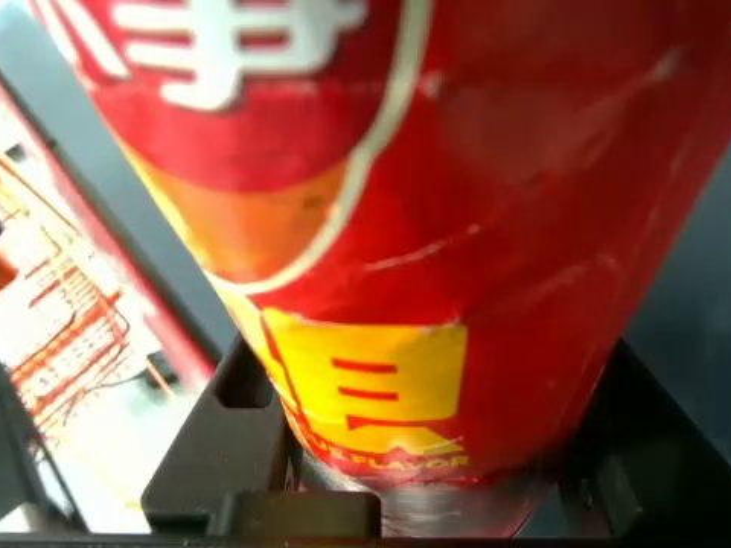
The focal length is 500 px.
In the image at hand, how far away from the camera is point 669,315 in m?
0.230

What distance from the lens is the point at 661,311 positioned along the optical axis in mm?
233

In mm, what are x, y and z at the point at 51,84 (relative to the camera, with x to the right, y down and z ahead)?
(-294, -178, 474)

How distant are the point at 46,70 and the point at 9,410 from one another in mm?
319

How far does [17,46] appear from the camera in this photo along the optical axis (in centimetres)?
53.4

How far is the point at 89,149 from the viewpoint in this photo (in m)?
0.401

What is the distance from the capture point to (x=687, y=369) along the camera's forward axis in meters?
0.214

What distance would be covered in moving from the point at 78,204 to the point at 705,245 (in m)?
0.398

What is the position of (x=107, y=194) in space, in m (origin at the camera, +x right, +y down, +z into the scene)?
(-0.186, -0.058, 0.365)

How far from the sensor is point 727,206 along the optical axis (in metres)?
0.252

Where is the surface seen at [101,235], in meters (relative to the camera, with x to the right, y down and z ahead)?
(-0.176, -0.026, 0.337)

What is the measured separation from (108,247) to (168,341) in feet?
0.297

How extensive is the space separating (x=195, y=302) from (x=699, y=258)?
27.2cm

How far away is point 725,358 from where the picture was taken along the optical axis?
213 mm

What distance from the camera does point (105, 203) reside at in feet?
1.176

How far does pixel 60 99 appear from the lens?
17.91 inches
